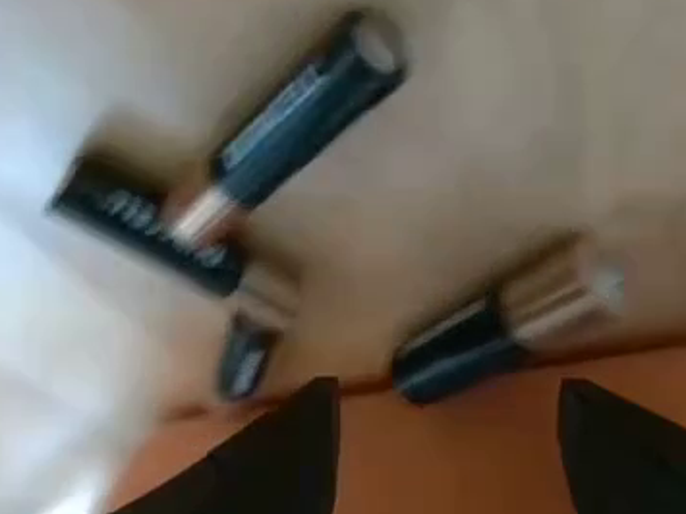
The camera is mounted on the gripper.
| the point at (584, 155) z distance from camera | 3 in |
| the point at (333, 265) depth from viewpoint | 4 in |
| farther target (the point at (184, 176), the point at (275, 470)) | the point at (184, 176) |
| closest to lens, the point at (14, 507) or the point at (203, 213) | the point at (203, 213) |
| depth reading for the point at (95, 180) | 4 in |
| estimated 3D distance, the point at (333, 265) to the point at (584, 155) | 2 in |
